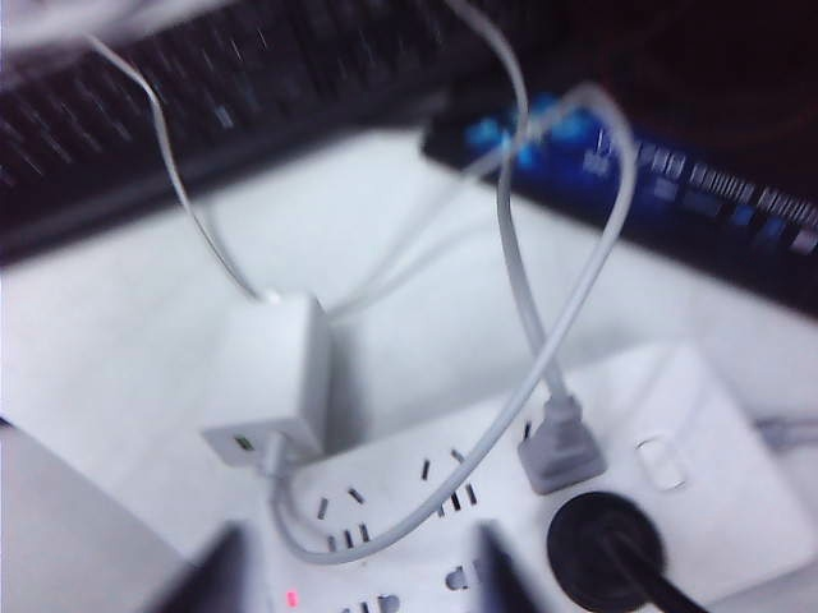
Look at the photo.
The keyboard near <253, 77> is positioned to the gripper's left.
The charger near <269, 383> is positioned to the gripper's left.
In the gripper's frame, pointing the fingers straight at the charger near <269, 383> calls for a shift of 6 cm left and 7 cm down.
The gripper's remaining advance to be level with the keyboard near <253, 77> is 31 cm.
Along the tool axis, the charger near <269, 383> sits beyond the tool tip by 13 cm.
